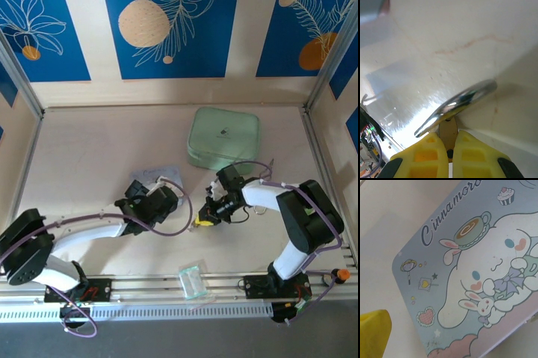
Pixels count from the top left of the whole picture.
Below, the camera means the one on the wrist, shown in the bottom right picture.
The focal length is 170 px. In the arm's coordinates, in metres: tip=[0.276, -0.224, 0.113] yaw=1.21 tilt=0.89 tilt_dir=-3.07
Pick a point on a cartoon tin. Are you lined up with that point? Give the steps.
Cartoon tin: at (506, 260)
Spot straight below the gripper: (492, 316)
Offset right in the image: about 0.013 m
Offset up in the image: about 0.038 m
Image right, in the arm's axes = (cos(yaw), sin(yaw)) = (cos(1.21), sin(1.21)) = (0.353, 0.936)
Image up, in the arm's axes = (-sin(yaw), cos(yaw)) = (-0.936, 0.353)
Move = offset right * image right + offset up * image up = 0.013 * (0.353, 0.936) + 0.038 * (-0.936, 0.353) = (-0.031, 0.026) m
Goal = tip + move = (0.276, -0.224) + (-0.031, 0.026) = (0.245, -0.198) m
Length of the move = sqrt((-0.031)^2 + 0.026^2) = 0.040 m
Lined up (within 0.02 m)? 0.040 >= 0.02, so no
